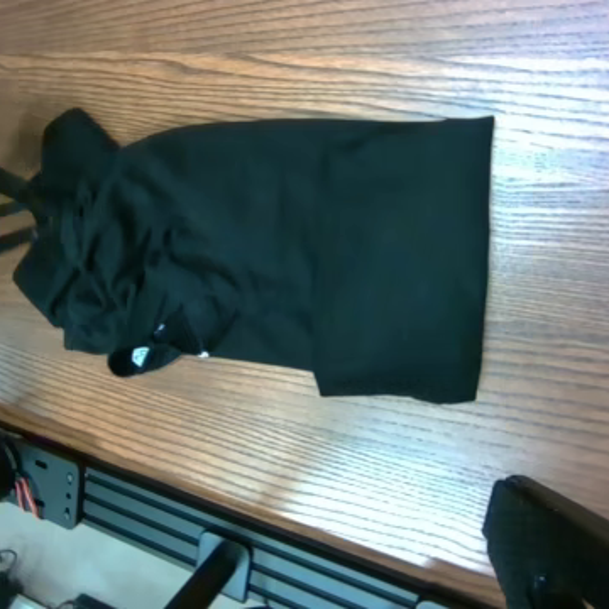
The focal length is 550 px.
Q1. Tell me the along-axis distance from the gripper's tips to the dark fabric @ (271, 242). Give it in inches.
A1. 12.4 in

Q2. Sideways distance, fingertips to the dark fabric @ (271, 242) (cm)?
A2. right 2.8 cm

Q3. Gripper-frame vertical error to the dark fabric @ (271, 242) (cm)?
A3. down 5.7 cm

